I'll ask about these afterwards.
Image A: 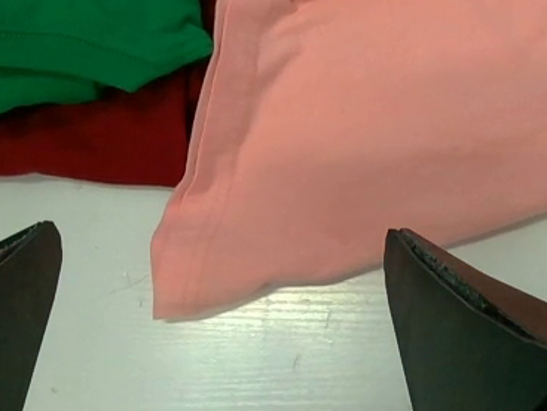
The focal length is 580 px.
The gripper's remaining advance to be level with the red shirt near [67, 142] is 0.140 meters.
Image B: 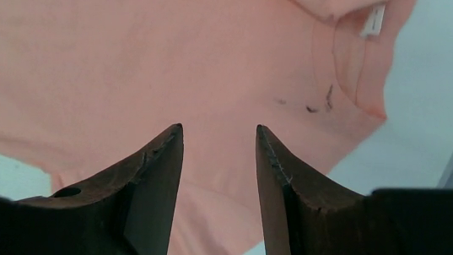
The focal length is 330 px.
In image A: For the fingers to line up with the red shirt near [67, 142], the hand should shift 0.096 meters left.
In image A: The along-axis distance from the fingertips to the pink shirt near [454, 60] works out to 0.168 meters.
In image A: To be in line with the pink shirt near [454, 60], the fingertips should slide 0.120 meters right.
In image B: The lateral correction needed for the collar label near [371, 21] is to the right.
